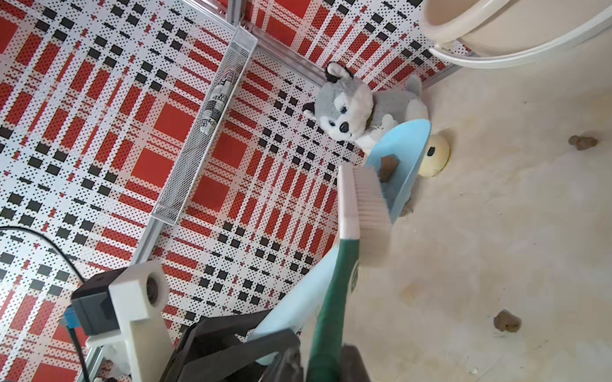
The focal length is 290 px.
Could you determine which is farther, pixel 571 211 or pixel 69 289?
pixel 69 289

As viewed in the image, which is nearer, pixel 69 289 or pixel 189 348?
pixel 189 348

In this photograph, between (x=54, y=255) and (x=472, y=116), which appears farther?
(x=54, y=255)

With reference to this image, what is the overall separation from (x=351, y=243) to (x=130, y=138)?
71.7 cm

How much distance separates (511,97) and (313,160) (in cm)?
51.1

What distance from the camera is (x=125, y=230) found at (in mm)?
689

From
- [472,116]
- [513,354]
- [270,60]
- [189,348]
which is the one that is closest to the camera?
[189,348]

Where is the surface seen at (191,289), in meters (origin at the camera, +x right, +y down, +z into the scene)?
(-0.276, 0.225, 0.722)

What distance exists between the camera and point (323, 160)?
854 millimetres

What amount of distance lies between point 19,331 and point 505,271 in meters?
0.887

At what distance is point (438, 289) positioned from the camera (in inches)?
15.53

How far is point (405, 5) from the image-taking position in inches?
22.49

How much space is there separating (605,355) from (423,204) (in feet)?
0.993

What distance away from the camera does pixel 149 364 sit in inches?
8.08

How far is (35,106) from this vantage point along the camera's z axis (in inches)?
25.67

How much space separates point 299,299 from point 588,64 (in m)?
0.324

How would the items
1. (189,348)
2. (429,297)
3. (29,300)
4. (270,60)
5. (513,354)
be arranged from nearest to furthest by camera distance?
(189,348) < (513,354) < (429,297) < (29,300) < (270,60)

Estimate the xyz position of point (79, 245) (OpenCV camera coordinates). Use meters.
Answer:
(-0.493, 0.113, 0.661)

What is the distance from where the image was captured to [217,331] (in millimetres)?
232

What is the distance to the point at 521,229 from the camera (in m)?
0.320

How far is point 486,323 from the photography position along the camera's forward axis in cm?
31.2

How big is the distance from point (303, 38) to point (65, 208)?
0.651 meters

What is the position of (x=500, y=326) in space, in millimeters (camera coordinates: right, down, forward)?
(205, 133, 293)
